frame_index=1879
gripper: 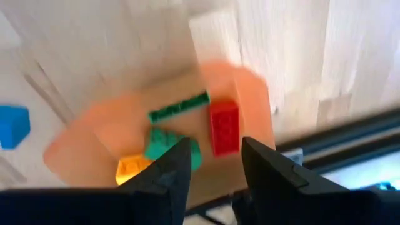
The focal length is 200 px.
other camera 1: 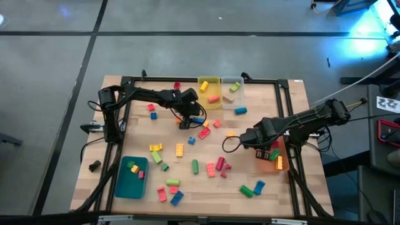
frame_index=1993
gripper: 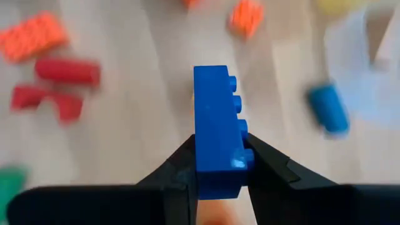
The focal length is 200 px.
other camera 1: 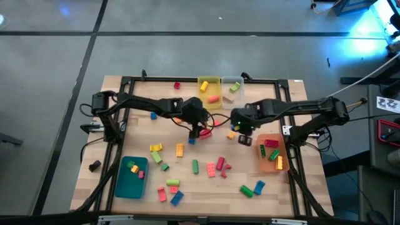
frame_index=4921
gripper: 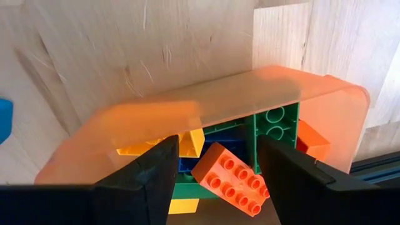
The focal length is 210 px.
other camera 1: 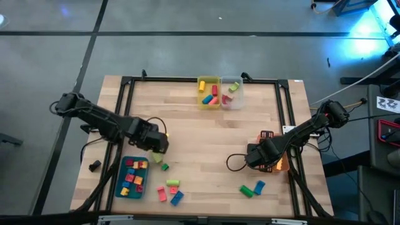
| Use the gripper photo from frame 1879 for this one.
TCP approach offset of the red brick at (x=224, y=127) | 107 millimeters |
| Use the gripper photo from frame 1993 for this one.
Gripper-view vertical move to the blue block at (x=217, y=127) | Up |
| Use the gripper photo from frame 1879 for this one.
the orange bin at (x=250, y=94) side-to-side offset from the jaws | Right: 48 millimeters |
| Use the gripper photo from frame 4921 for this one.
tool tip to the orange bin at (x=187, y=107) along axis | 17 millimeters |
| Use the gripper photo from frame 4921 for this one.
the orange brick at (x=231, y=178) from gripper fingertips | 54 millimeters |
